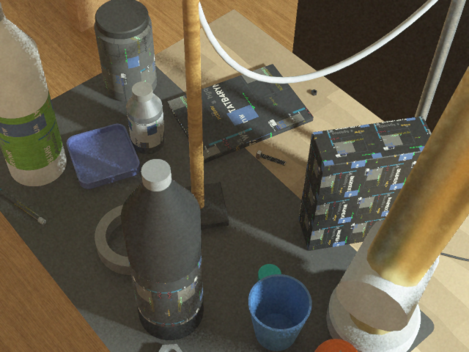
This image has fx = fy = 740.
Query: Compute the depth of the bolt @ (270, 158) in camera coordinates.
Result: 45.5 in
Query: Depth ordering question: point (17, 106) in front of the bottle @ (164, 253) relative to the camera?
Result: nope
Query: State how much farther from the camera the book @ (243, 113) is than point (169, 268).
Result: 15.0 in
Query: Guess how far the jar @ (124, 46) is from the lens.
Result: 44.5 in
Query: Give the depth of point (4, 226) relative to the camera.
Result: 77.0 in
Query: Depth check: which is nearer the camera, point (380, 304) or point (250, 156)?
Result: point (380, 304)
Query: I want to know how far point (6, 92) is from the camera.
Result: 38.0 in
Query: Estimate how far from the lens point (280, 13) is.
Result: 97.9 in
